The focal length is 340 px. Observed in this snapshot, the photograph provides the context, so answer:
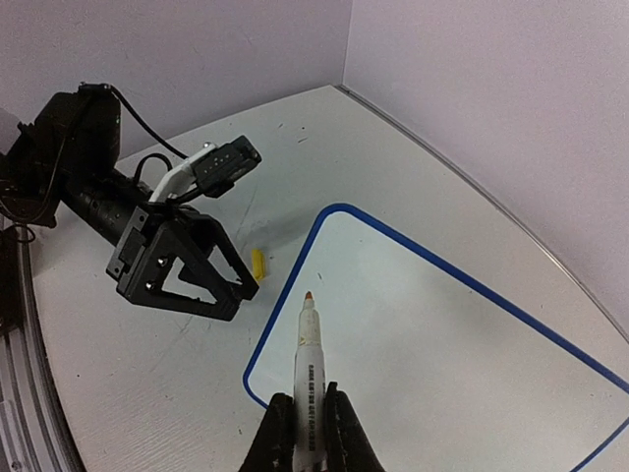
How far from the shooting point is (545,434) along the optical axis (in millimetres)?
181

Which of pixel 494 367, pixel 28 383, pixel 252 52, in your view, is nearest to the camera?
pixel 494 367

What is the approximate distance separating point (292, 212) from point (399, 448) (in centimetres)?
34.4

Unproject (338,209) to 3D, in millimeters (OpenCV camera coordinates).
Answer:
(22, -19, 236)

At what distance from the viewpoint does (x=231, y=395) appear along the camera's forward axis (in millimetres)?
326

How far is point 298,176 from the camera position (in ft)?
1.772

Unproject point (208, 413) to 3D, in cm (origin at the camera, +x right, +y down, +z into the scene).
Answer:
(-10.3, 18.5, 31.2)

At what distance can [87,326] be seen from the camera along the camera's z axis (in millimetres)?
353

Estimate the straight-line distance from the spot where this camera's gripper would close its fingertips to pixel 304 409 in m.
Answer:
0.011

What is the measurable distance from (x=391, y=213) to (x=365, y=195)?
0.172 ft

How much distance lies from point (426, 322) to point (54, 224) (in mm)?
326

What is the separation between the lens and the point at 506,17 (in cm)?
38.0

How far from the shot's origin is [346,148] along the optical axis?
59.3 cm

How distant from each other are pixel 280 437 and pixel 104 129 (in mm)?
242

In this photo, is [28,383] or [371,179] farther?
[371,179]

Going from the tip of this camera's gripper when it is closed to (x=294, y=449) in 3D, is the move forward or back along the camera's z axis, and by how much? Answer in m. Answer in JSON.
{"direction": "back", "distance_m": 0.027}

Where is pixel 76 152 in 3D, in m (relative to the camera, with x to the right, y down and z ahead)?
(-0.175, -0.063, 0.210)

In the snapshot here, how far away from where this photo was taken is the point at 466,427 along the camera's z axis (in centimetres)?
21.1

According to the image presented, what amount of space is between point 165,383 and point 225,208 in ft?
0.854

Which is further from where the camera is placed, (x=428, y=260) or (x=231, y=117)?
(x=231, y=117)

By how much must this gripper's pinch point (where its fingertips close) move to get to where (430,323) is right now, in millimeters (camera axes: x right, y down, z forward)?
(82, 8, 123)

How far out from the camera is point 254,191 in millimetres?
512

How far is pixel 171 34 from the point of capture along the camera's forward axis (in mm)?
470

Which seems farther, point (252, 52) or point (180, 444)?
point (252, 52)

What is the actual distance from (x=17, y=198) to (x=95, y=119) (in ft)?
0.337

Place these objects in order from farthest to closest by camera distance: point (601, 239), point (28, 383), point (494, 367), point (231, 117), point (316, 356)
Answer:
point (231, 117) > point (601, 239) > point (28, 383) > point (494, 367) > point (316, 356)

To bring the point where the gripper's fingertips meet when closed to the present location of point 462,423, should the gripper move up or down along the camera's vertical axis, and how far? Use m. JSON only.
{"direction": "down", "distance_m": 0.091}
